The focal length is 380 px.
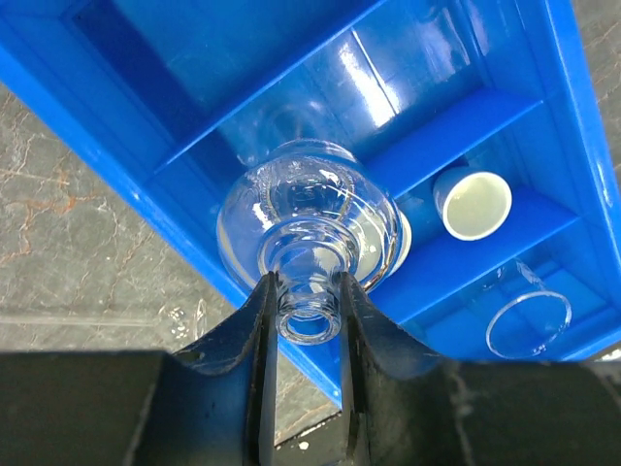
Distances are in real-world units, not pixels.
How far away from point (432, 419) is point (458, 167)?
0.231 meters

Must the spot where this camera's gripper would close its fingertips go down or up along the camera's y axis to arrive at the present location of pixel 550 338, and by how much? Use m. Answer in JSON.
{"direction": "down", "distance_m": 0.055}

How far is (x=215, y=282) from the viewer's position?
0.188 meters

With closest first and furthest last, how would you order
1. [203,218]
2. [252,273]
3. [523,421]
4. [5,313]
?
[523,421], [252,273], [203,218], [5,313]

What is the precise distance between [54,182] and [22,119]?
0.128 ft

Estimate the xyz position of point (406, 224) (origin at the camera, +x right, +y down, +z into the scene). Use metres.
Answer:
(0.060, -0.006, 0.254)

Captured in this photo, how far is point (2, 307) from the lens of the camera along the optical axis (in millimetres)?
274

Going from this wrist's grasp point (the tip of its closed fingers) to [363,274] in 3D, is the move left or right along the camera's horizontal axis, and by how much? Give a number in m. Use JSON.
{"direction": "right", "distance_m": 0.021}

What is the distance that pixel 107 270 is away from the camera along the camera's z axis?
0.892ft

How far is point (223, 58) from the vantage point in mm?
216

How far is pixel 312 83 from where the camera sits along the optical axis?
0.228m

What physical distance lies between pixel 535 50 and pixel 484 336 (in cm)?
21.4

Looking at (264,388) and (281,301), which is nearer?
(264,388)

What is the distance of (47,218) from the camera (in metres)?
0.249

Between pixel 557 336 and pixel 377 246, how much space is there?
0.192 m

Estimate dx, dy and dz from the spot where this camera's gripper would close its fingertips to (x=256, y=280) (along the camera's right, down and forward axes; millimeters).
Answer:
(-23, 0, 8)

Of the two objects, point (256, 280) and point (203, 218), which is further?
point (203, 218)

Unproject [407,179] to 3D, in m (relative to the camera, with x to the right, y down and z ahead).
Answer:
(0.050, -0.031, 0.210)

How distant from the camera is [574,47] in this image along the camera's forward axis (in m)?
0.157

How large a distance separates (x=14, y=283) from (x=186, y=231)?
0.603 ft

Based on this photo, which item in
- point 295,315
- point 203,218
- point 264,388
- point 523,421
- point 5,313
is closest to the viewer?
point 523,421

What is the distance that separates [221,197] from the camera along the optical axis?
0.237 meters

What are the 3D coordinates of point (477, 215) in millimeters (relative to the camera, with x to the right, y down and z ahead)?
(104, -12, 243)

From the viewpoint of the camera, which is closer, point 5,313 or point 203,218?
point 203,218

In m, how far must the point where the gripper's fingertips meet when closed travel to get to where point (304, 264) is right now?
0.012

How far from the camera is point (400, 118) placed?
24.5 centimetres

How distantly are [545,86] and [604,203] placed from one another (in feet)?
0.230
